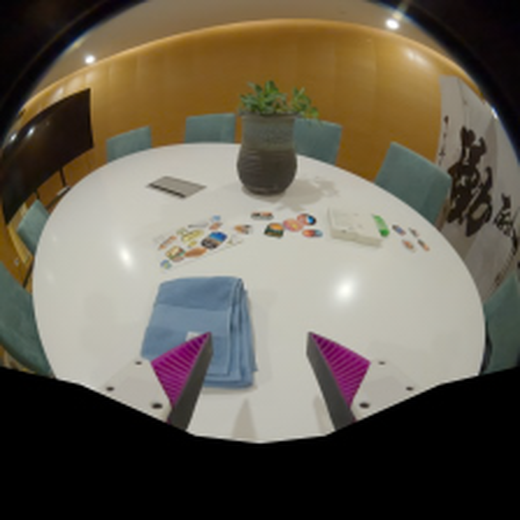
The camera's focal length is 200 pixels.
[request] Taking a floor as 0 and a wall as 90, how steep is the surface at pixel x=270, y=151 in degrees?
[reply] About 76 degrees.
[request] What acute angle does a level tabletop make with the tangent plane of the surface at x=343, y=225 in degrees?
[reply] About 2 degrees.
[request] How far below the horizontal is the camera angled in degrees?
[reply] About 45 degrees.
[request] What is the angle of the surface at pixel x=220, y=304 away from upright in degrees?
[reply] About 45 degrees.
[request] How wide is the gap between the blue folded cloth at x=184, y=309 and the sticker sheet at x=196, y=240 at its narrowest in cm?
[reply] About 10.4 centimeters.
